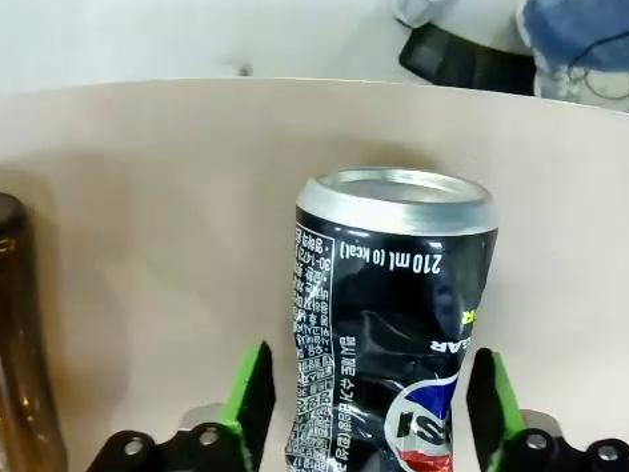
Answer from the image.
| camera depth of the point at (x=92, y=99) | 13.8 cm |
| the point at (x=340, y=52) depth | 88.0 cm |
| straight-line distance the point at (x=92, y=99) to the point at (x=533, y=207) | 14.6 cm |
| camera range to the point at (x=533, y=207) | 14.8 cm |
